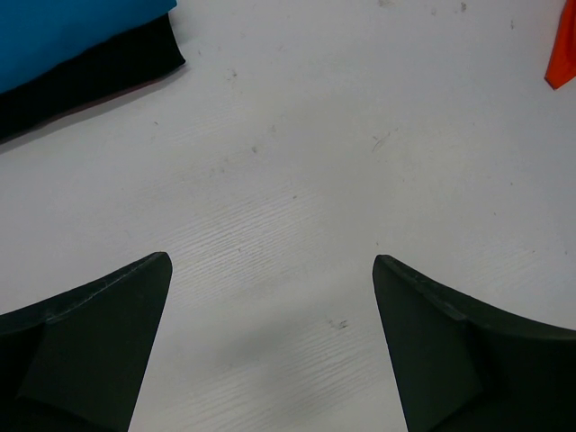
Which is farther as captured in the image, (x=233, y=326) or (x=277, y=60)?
(x=277, y=60)

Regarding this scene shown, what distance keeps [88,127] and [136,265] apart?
28.0cm

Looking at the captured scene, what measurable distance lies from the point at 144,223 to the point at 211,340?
0.412ft

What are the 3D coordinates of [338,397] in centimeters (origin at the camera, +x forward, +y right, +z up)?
(31.7, 5.0, -16.0)

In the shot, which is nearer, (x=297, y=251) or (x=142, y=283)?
(x=142, y=283)

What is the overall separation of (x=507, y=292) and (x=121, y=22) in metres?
0.44

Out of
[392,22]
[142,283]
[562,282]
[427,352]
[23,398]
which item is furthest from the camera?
[392,22]

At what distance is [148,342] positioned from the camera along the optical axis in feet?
0.42

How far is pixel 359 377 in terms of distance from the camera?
0.32 m

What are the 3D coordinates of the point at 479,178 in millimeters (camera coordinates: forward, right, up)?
(363, 203, 45)

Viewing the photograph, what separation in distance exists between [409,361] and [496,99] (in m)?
0.38

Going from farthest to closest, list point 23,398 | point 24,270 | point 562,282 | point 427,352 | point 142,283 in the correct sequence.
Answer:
1. point 562,282
2. point 24,270
3. point 142,283
4. point 427,352
5. point 23,398

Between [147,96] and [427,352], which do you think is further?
[147,96]

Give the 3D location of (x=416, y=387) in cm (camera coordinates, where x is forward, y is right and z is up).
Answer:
(10.4, 3.9, -4.9)

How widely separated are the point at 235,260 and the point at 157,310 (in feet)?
0.64

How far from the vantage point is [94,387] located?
0.09 meters

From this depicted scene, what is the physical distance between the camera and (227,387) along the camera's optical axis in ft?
1.02

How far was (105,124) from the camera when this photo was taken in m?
0.34

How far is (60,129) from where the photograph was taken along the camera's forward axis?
1.119 ft

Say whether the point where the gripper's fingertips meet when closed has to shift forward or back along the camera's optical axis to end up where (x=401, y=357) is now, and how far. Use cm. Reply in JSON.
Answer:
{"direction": "back", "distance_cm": 3.4}

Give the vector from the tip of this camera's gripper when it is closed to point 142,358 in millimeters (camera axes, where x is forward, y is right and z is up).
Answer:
(-26, -44, -31)

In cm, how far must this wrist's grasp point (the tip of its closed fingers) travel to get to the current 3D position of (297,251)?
18.9

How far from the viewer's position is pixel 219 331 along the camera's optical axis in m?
0.32

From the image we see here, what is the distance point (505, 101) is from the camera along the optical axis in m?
0.38

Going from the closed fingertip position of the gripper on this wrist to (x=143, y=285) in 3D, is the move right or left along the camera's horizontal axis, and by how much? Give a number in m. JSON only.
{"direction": "left", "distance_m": 0.044}

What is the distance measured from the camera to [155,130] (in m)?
0.35

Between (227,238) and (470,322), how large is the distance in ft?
0.90
